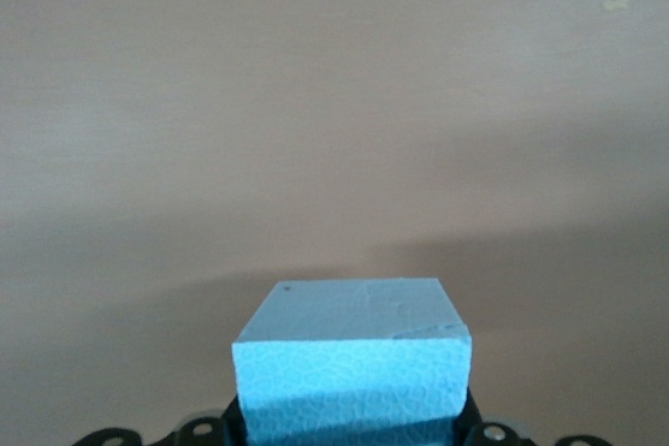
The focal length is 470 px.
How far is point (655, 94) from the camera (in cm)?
25.3
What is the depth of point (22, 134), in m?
0.23
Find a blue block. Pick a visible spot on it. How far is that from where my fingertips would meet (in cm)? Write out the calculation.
Where the fingertips would meet: pixel (359, 406), depth ≈ 16.4 cm
Blue block: pixel (354, 368), depth ≈ 11.5 cm
Ahead = object depth - fingertip depth = 11.5 - 16.4 = -4.9 cm
Right of the fingertips ≈ 0.2 cm
Down from the fingertips ≈ -2.8 cm
Straight-line distance = √(ahead² + right² + down²) = √((-4.9)² + 0.2² + (-2.8)²) = 5.6 cm
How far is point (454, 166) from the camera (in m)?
0.25
